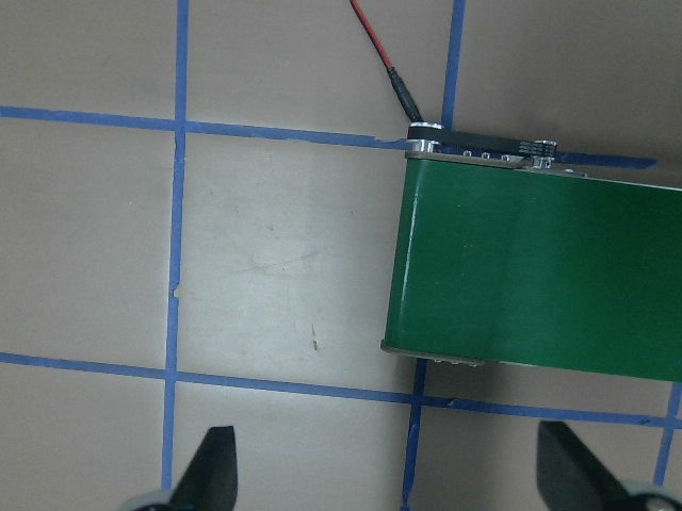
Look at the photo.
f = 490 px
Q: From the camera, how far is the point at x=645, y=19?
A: About 41.8 centimetres
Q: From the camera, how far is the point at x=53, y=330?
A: About 48.1 centimetres
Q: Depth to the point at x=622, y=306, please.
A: About 38.3 centimetres
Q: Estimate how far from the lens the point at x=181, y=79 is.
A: About 44.0 centimetres
